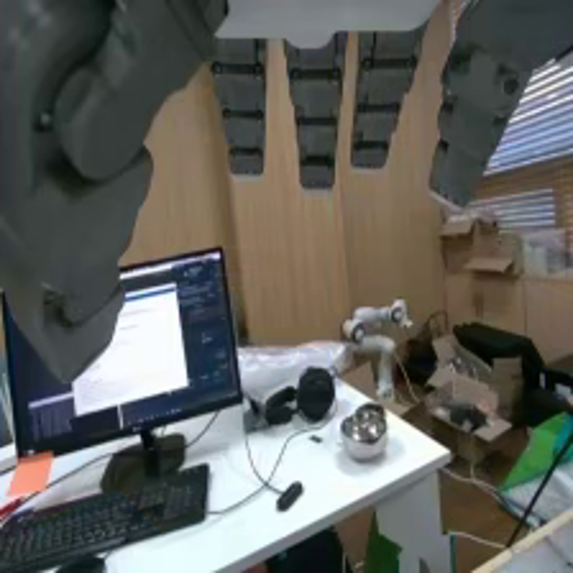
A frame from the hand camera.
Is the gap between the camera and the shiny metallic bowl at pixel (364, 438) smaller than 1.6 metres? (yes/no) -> Yes
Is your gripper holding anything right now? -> No, my dark fingers are open and not holding anything.
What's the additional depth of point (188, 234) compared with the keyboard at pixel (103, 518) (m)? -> 1.84 metres
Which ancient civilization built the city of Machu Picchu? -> Machu Picchu was built by the Inca civilization.
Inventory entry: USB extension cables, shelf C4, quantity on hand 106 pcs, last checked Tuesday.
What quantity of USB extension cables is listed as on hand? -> 106 pcs
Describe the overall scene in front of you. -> A white desk holds a switched-on monitor, a black keyboard, headphones and a shiny metallic container. Behind it are wood-panelled walls, a white robot arm and a cluttered area with cardboard boxes. Dark robotic fingers reach into the view from above.
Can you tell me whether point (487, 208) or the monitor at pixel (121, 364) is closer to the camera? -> The monitor at pixel (121, 364)
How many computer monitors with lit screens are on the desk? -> There is one monitor with a lit screen on the desk.
